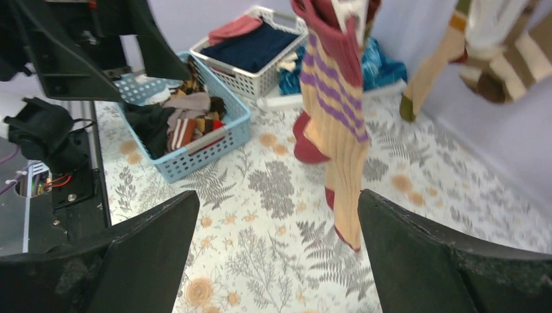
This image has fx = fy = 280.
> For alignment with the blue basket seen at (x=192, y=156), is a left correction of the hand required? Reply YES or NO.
YES
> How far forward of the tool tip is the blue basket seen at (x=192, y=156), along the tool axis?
26.3 cm
